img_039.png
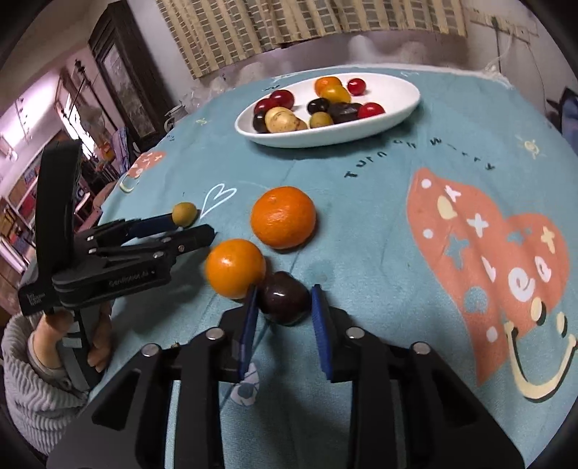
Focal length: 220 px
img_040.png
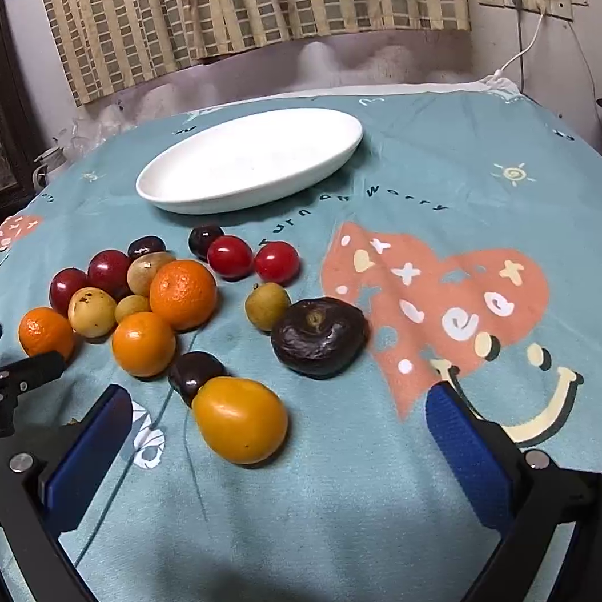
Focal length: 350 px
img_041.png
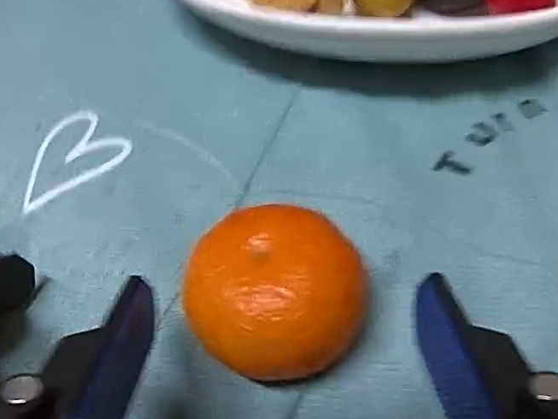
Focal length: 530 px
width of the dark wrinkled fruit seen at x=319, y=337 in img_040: 45 millimetres
